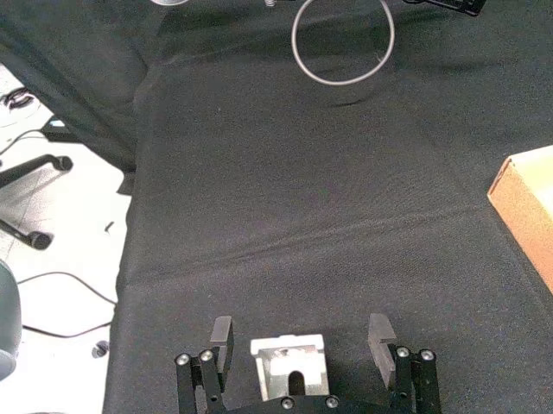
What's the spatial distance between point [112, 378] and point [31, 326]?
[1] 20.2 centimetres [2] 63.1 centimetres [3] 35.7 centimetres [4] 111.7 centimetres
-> 4
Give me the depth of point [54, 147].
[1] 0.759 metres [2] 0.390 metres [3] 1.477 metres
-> 3
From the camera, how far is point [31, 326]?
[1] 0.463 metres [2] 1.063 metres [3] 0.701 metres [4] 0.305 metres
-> 2
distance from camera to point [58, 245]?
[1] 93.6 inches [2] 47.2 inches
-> 2
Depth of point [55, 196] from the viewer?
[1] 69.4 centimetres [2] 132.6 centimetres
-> 2
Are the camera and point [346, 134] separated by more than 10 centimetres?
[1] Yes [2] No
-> 1
